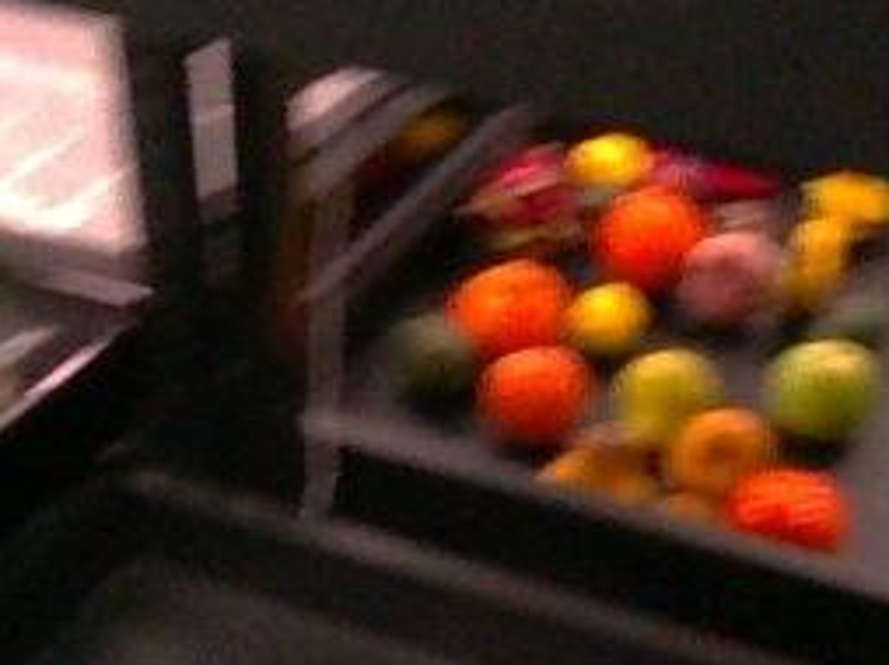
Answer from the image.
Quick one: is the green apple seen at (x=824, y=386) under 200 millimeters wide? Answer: yep
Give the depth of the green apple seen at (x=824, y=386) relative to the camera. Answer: 117.0 centimeters from the camera.
